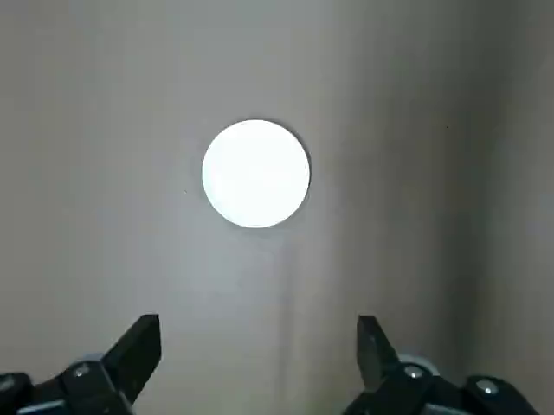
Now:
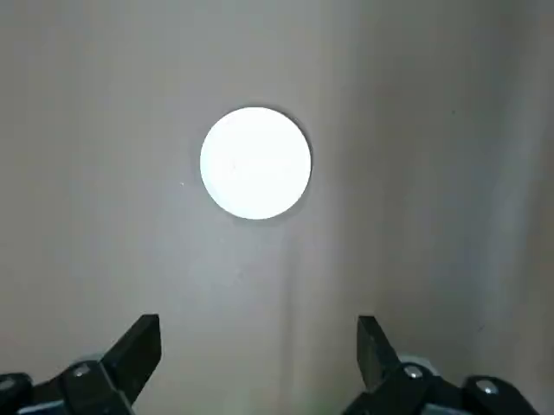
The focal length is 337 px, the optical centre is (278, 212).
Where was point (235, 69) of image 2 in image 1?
[237, 83]
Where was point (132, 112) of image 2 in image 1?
[138, 124]
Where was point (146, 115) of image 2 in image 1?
[151, 126]
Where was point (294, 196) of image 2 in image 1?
[294, 205]
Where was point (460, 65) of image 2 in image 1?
[451, 81]
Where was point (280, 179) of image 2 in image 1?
[279, 188]
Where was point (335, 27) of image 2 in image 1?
[332, 44]
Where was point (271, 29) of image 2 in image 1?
[271, 46]
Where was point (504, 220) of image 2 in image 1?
[494, 229]
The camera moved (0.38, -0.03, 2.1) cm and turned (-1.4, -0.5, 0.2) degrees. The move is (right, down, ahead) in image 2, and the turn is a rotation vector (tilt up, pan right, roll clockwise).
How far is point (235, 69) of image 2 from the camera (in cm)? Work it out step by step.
Match in image 1: (237, 83)
Lens distortion: small
Corrected for the turn = (237, 83) rotated by (1.4, 0.5, -0.2) degrees = (239, 74)
Disparity in y = 74 - 69 = 5 px, too small to triangulate
Estimated depth: about 55.1 cm
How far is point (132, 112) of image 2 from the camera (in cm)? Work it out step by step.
Match in image 1: (138, 124)
Lens distortion: small
Corrected for the turn = (138, 124) rotated by (1.4, 0.5, -0.2) degrees = (140, 116)
Disparity in x = 140 - 132 = 8 px, too small to triangulate
Estimated depth: about 57.0 cm
